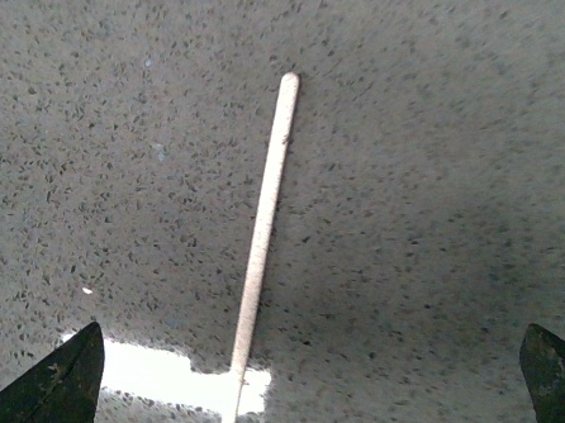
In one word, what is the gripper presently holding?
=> Nothing
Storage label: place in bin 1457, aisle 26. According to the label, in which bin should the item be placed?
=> The item should be placed in bin 1457.
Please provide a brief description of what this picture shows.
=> A long, thin, pale rod lies on a speckled grey surface, with a bright patch of light near the bottom and dark gripper fingertips at the lower left and right edges.
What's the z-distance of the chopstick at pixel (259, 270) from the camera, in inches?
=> 7.9 inches
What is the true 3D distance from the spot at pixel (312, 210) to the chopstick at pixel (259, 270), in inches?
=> 1.3 inches
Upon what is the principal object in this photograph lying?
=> A speckled grey surface
